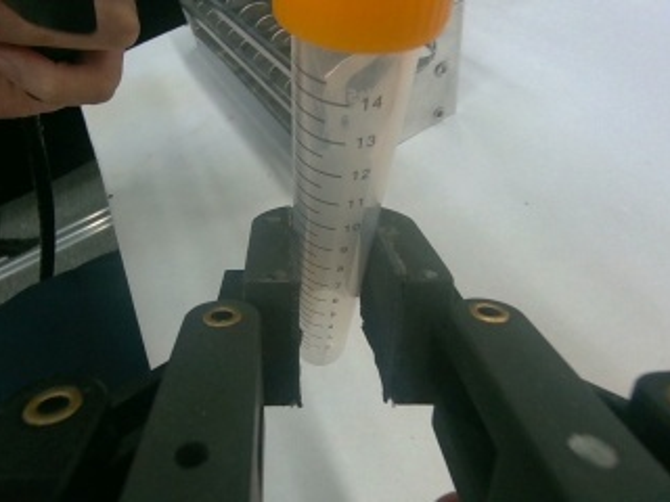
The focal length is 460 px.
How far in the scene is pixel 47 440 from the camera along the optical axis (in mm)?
50

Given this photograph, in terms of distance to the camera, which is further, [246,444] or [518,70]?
[518,70]

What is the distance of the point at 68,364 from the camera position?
27.3cm

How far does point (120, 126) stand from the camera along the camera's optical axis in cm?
35.6

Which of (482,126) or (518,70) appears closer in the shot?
(482,126)

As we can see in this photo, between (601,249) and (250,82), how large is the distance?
0.236 metres

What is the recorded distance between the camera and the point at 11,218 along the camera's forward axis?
4.171 feet

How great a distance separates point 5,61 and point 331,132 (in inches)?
6.24

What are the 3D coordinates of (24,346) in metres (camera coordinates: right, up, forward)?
(-0.204, -0.063, 0.281)

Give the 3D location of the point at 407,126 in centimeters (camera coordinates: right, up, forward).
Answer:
(4.3, 7.6, 28.2)

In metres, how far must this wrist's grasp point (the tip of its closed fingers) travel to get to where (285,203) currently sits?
0.168

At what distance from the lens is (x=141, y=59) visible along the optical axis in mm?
416

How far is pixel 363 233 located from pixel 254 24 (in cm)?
22.9

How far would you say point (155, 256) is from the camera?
26.6 centimetres

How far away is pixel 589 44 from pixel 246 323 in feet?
1.125

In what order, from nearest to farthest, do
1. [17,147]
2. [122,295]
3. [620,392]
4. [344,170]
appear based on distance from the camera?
[344,170], [620,392], [122,295], [17,147]

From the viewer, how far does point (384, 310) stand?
86 mm

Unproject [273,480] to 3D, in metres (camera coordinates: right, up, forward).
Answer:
(-0.025, -0.093, 0.182)

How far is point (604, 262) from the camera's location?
220 mm

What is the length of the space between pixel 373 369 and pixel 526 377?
5.84 inches

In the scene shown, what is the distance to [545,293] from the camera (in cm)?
21.4

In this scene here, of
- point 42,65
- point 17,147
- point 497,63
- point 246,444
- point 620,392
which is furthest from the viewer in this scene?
point 17,147

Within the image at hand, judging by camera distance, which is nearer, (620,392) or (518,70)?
(620,392)

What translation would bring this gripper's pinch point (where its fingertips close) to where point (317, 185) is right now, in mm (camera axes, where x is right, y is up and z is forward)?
(-2, 17, -38)

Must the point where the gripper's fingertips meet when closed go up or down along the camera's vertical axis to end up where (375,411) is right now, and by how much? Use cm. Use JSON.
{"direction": "down", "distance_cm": 6.1}

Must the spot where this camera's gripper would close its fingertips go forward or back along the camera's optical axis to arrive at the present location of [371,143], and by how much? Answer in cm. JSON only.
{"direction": "back", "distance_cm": 4.5}

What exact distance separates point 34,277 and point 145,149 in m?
1.073
